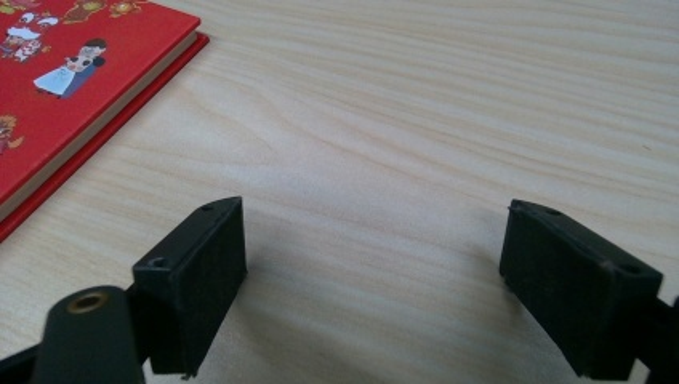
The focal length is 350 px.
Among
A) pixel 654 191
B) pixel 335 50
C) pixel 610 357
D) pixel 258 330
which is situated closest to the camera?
pixel 610 357

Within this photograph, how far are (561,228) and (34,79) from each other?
17.2 centimetres

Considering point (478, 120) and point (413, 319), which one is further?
point (478, 120)

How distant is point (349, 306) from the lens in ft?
0.319

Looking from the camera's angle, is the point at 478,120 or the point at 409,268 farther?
the point at 478,120

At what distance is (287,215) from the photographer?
11.1 centimetres

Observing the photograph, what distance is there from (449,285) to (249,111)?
0.309 ft

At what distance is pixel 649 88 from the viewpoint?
139mm

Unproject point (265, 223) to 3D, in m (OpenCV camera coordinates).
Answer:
(-0.023, 0.010, 0.110)

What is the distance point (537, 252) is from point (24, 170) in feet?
0.475

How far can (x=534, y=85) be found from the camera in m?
0.140

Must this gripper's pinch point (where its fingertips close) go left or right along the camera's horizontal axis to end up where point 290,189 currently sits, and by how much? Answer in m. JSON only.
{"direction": "left", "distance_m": 0.025}

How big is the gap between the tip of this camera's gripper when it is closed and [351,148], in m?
0.026

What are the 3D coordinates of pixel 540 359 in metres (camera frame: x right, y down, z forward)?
(0.053, 0.044, 0.090)

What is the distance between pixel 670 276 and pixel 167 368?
134mm

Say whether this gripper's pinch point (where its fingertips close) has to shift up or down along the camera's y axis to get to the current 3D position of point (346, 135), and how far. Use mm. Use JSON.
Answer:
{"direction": "up", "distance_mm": 27}

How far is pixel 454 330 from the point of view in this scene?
94 mm

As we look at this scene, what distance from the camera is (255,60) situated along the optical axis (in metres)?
0.148

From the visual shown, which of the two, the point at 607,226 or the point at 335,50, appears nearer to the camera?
the point at 607,226

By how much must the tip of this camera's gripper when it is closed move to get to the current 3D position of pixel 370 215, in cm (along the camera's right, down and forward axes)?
(0.1, 0.1, -0.1)

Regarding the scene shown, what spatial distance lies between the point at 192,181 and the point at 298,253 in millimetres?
45

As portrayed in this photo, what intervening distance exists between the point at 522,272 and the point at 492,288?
22 mm

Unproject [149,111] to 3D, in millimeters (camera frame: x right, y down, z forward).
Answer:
(-73, -31, 134)

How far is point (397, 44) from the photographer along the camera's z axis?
0.153 metres

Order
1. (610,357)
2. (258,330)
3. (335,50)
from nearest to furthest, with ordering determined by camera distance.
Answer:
1. (610,357)
2. (258,330)
3. (335,50)

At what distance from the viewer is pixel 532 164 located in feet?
0.397

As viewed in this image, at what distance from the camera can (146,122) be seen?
0.131 metres
